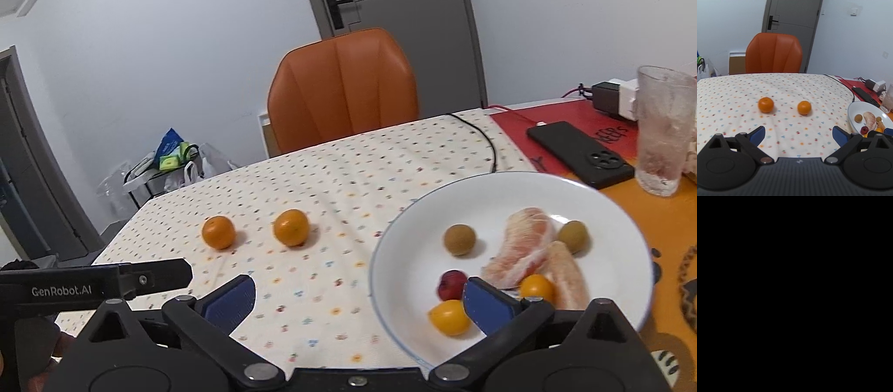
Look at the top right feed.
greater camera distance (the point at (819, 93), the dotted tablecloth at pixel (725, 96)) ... The point at (819, 93)
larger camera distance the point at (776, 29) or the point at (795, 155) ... The point at (776, 29)
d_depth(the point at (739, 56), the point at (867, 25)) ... 0.740 m
